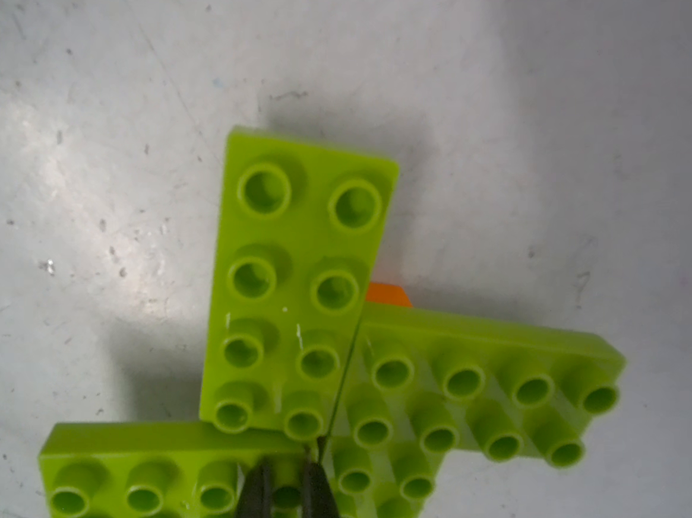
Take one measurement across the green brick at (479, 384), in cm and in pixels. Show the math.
Real size ≈ 3.2 cm
Edges: (470, 449), (489, 320)
Size in pixels = √((489 - 470)² + (449 - 320)²) = 130 px
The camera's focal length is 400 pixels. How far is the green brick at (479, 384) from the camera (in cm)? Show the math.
Depth = focal length · real size / size in pixels = 400 · 3.2 / 130 = 9.8 cm
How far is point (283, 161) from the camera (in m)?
0.070
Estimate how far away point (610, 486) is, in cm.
13.8
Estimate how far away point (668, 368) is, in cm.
11.9
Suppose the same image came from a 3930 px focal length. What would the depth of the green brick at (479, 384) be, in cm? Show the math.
Depth = focal length · real size / size in pixels = 3930 · 3.2 / 130 = 96.7 cm
